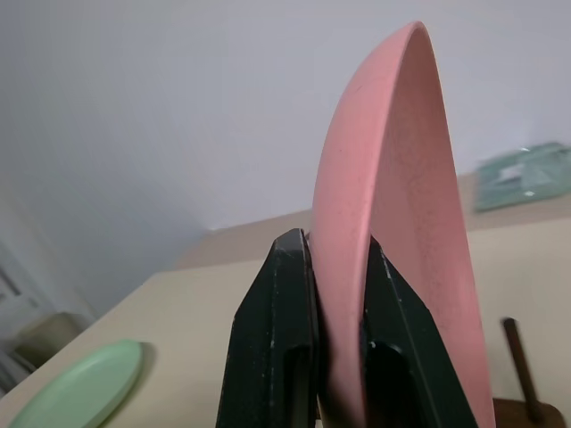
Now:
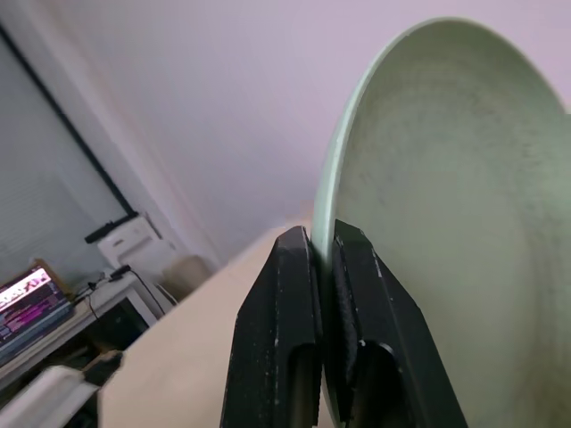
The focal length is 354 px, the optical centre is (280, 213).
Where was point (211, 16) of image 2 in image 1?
[87, 67]
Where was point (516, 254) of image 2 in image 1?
hidden
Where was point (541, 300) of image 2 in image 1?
hidden
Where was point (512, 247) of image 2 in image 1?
hidden
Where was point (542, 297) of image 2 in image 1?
hidden
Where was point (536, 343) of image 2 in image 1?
hidden
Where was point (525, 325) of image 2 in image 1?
hidden
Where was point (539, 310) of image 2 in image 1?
hidden
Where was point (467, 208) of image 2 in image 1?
hidden
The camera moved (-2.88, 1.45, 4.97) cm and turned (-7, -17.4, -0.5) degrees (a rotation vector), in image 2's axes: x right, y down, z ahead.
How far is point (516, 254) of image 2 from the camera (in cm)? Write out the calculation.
Same point in image 1: hidden, so can't triangulate
Estimated depth ~ 17.1 cm
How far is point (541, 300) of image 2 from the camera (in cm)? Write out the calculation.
Same point in image 1: hidden, so can't triangulate
Estimated depth ~ 16.9 cm
